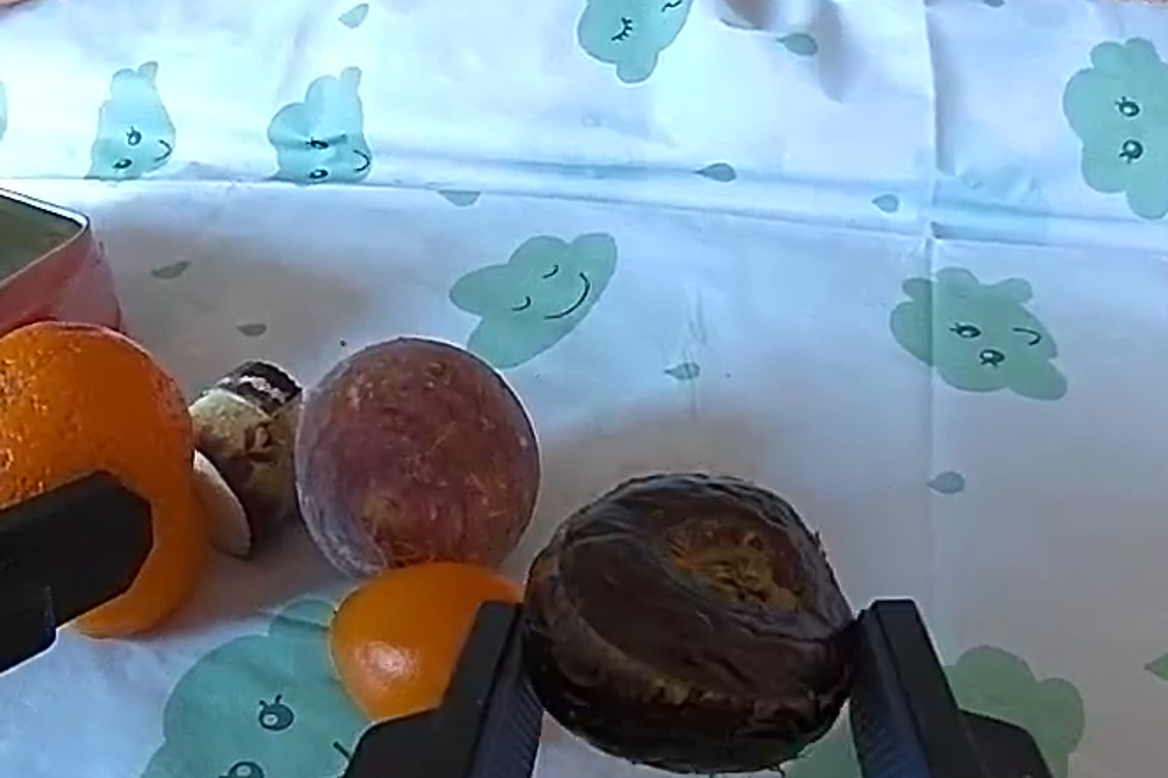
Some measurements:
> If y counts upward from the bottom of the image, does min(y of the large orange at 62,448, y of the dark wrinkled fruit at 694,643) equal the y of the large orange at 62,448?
No.
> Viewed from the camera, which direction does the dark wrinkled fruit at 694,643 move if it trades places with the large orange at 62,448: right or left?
Left.
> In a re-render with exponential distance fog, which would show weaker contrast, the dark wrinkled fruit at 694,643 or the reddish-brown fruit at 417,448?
The reddish-brown fruit.
